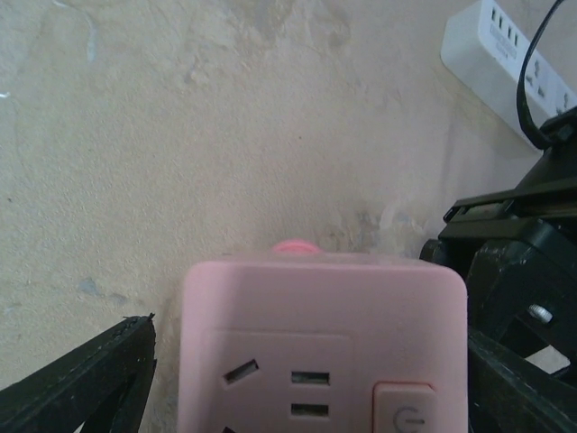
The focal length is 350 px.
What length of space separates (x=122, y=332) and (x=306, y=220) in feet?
0.397

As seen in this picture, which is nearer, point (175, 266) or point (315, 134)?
point (175, 266)

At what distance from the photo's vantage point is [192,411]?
0.071 meters

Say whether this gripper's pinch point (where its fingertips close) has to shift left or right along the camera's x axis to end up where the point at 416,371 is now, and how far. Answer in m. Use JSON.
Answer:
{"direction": "right", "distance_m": 0.024}

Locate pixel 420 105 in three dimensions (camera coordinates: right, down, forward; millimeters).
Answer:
(94, -78, 250)

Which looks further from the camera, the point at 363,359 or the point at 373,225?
the point at 373,225

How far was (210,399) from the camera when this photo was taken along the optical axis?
71 millimetres

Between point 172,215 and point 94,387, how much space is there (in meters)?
0.095

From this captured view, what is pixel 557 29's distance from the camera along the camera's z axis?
1.278ft

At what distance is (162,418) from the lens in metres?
0.141

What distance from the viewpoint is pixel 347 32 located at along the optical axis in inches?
8.72

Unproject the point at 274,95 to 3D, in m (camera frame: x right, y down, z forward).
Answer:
(-0.008, -0.063, 0.188)

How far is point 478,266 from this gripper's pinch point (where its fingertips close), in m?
0.070

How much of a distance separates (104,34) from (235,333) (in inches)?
5.61

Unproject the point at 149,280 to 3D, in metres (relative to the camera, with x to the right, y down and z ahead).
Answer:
(-0.057, 0.027, 0.145)

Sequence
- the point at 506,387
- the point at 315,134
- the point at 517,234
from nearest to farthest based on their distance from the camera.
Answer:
the point at 506,387
the point at 517,234
the point at 315,134

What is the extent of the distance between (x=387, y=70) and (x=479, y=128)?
0.344 ft

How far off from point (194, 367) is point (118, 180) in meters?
0.099

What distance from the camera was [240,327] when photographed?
0.233 feet

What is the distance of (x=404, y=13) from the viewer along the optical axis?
253 mm

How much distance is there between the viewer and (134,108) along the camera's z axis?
0.150 meters

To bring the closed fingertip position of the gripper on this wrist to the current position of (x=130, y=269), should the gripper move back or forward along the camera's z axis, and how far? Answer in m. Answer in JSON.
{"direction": "forward", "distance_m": 0.046}

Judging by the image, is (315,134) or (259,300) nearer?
(259,300)

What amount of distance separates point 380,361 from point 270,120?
0.142 meters

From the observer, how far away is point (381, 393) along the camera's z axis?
0.068 metres

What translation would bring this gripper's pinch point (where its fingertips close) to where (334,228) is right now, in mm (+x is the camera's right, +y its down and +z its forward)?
(24, -25, 101)

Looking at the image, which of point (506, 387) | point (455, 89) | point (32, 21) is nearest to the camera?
point (506, 387)
